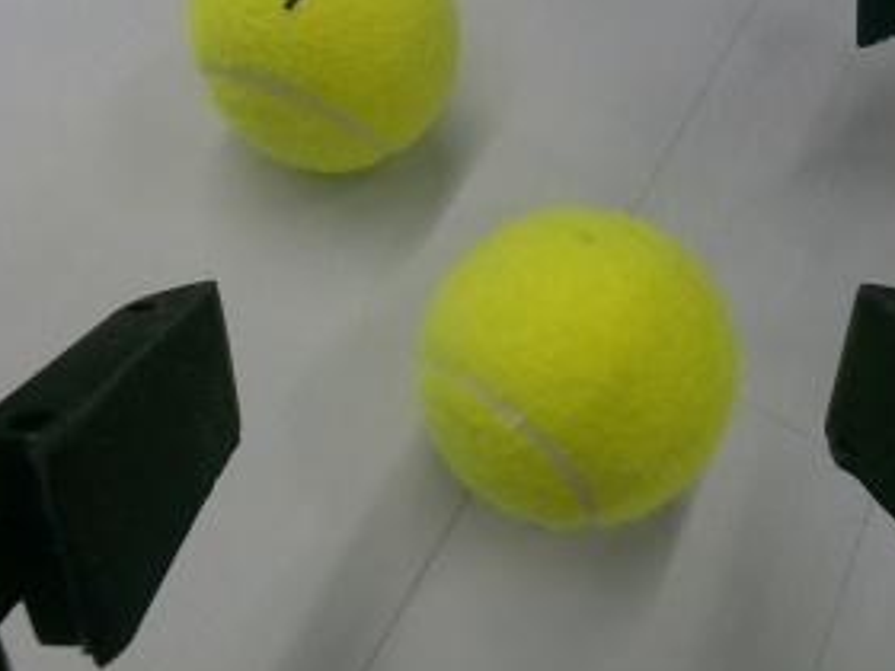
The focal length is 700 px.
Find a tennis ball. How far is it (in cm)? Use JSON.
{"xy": [576, 343], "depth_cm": 11.9}
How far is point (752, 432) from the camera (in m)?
0.186
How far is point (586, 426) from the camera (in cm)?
12.0
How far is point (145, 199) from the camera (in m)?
0.191
